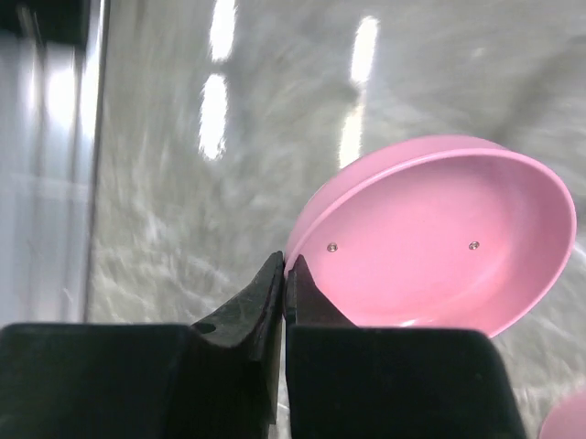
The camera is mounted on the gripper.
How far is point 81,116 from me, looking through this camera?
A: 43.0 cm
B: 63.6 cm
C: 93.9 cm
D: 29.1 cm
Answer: D
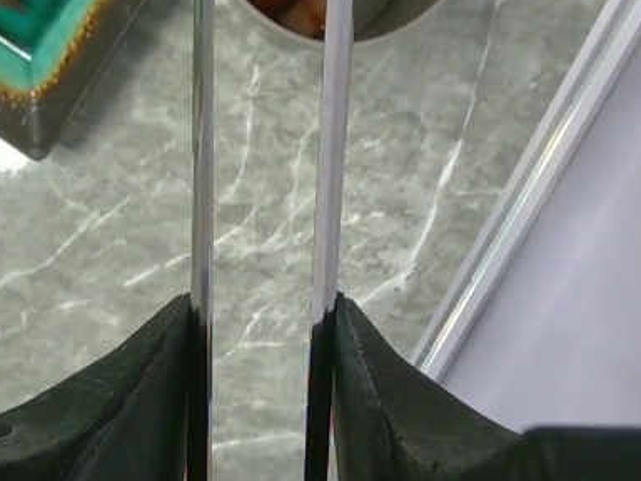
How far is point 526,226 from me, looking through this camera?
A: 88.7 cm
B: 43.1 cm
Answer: B
